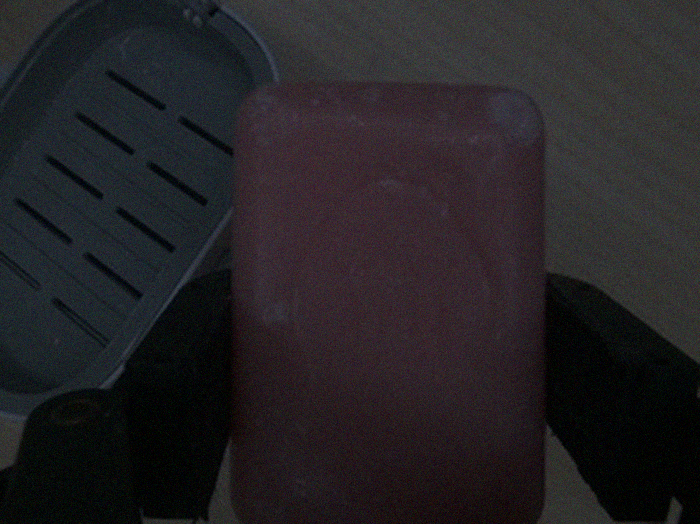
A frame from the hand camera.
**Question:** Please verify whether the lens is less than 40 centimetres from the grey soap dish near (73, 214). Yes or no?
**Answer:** yes

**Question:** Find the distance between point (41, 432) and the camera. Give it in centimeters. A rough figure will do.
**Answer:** 6 centimetres

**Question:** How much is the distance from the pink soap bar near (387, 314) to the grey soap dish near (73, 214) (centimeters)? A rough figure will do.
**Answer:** 12 centimetres

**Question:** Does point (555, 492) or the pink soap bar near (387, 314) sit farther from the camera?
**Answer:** point (555, 492)

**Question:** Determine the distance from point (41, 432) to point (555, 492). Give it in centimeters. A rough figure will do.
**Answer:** 20 centimetres

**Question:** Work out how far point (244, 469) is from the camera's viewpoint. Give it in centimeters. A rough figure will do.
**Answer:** 8 centimetres

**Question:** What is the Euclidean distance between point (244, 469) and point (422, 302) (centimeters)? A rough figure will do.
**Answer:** 4 centimetres

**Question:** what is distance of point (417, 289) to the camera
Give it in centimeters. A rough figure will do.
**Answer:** 8 centimetres

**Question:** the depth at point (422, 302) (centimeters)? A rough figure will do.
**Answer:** 8 centimetres

